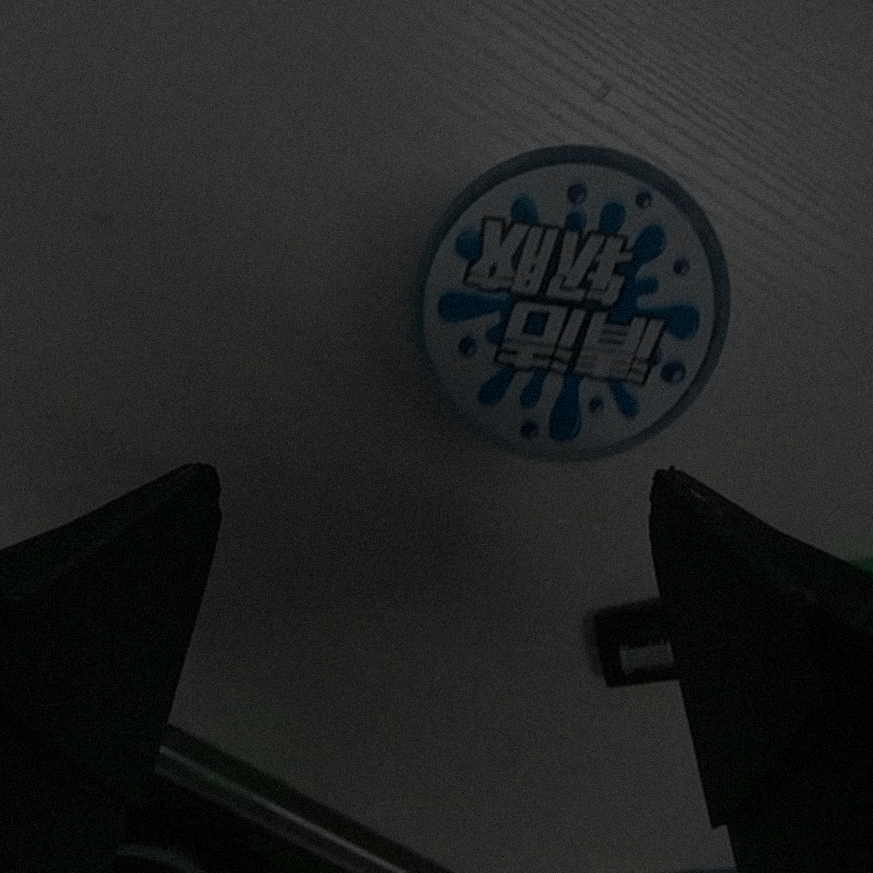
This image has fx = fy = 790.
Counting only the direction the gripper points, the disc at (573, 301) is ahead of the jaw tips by 0.04 m.
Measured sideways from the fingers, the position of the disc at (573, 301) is 0.03 m to the right.
